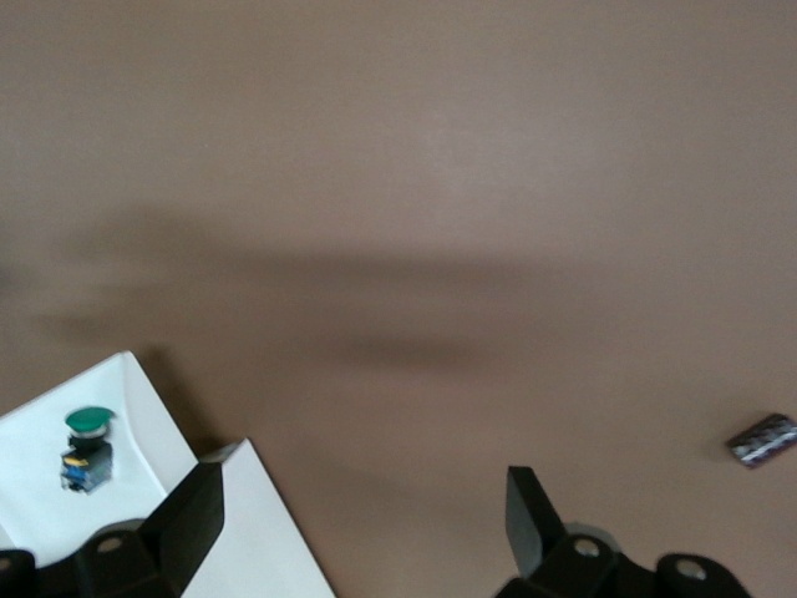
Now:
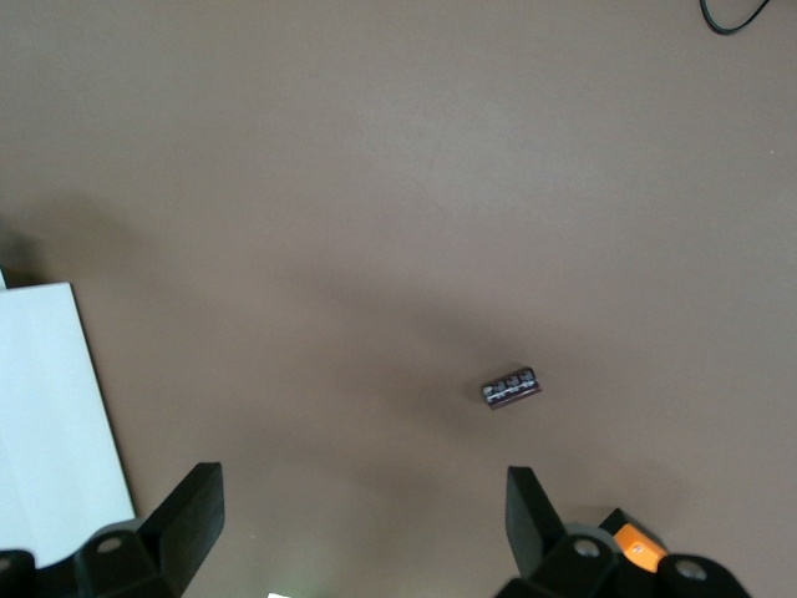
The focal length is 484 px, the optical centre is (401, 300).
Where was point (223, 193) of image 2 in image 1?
[394, 310]
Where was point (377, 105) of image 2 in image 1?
[549, 176]
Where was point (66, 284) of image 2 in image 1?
[248, 442]
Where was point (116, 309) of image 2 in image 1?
[301, 454]
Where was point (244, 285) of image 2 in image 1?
[437, 399]
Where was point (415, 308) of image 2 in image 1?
[633, 380]
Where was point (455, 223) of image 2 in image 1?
[662, 281]
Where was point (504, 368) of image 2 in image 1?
[747, 420]
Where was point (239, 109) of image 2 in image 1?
[394, 217]
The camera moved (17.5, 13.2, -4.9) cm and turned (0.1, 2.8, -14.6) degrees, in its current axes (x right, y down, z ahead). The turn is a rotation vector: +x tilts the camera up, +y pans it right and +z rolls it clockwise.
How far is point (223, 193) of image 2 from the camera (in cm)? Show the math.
Match in image 1: (394, 310)
Lens distortion: small
Corrected for the turn = (394, 310) rotated by (-0.1, -2.8, 14.6) degrees = (368, 306)
Parallax in x = 368 - 223 = 145 px
Pixels from centre = 368 - 401 = -33 px
Depth = (focal length · move right - pixels from centre · move ahead) / parallax = (484 · 17.5 - (-33) · (-4.9)) / 145 = (8470 - 161.7) / 145 = 8308.3 / 145 = 57.3 cm
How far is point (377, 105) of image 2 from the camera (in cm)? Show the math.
Match in image 1: (549, 176)
Lens distortion: small
Corrected for the turn = (549, 176) rotated by (-0.1, -2.8, 14.6) degrees = (549, 216)
Parallax in x = 549 - 377 = 172 px
Pixels from centre = 549 - 401 = 148 px
Depth = (focal length · move right - pixels from centre · move ahead) / parallax = (484 · 17.5 - 148 · (-4.9)) / 172 = (8470 - (-725.2)) / 172 = 9195.2 / 172 = 53.5 cm
